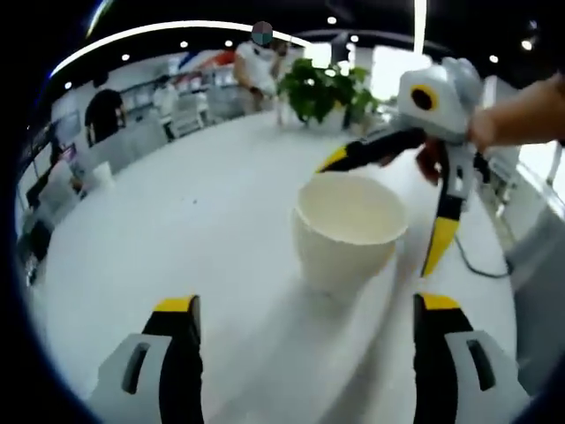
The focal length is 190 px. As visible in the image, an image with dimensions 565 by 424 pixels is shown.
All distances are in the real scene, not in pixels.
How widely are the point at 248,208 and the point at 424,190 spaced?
39.0 centimetres

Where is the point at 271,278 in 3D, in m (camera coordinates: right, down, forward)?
(-0.036, 0.071, 0.207)

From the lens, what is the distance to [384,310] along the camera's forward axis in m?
0.174

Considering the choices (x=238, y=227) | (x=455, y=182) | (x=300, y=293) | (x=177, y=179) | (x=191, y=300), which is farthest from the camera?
(x=177, y=179)

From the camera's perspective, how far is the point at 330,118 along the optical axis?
2.083ft

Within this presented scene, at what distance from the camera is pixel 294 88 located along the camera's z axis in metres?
0.550

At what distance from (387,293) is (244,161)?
0.440m

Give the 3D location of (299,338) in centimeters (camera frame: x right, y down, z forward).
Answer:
(-0.2, 11.7, 15.4)

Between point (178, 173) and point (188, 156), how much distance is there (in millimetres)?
135

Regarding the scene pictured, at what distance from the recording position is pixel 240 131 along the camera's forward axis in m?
0.735

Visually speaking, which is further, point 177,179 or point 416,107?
point 177,179

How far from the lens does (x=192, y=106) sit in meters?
2.151

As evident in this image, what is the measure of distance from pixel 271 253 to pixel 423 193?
1.182 ft

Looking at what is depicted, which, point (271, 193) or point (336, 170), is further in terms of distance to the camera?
point (271, 193)

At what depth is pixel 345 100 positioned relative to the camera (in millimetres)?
566

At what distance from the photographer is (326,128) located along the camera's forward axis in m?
0.678

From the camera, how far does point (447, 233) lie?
0.125 meters

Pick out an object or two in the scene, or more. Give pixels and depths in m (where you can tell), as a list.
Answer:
- white round table (177,221): 0.278 m
- cups (346,228)
